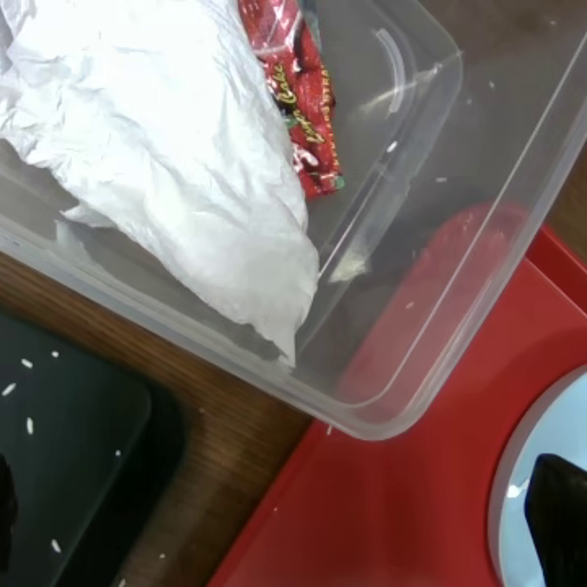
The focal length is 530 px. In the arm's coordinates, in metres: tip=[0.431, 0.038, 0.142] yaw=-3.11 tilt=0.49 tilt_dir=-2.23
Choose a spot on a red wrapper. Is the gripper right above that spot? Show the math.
Red wrapper: pixel (299, 90)
Going straight down, the gripper lands at: (163, 340)
Error right in the image ≈ 0.056 m
Error up in the image ≈ 0.110 m
Image right, in the arm's axes = (cos(yaw), sin(yaw)) = (cos(-3.11), sin(-3.11)) = (-1.000, -0.032)
Image up, in the arm's axes = (-sin(yaw), cos(yaw)) = (0.032, -1.000)
Move = error right × image right + error up × image up = 0.056 × (-1.000, -0.032) + 0.110 × (0.032, -1.000) = (-0.052, -0.112) m
Goal = tip + move = (0.431, 0.038) + (-0.052, -0.112) = (0.379, -0.074) m
Distance to move = √((-0.052)² + (-0.112)²) = 0.123 m
Lined up (within 0.02 m)? 0.123 ≥ 0.02, so no
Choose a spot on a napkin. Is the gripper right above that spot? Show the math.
Napkin: pixel (175, 163)
Going straight down, the gripper lands at: (163, 340)
Error right in the image ≈ -0.002 m
Error up in the image ≈ 0.071 m
Image right, in the arm's axes = (cos(yaw), sin(yaw)) = (cos(-3.11), sin(-3.11)) = (-1.000, -0.032)
Image up, in the arm's axes = (-sin(yaw), cos(yaw)) = (0.032, -1.000)
Move = error right × image right + error up × image up = -0.002 × (-1.000, -0.032) + 0.071 × (0.032, -1.000) = (0.004, -0.071) m
Goal = tip + move = (0.431, 0.038) + (0.004, -0.071) = (0.435, -0.033) m
Distance to move = √(0.004² + (-0.071)²) = 0.071 m
Lined up (within 0.02 m)? 0.071 ≥ 0.02, so no
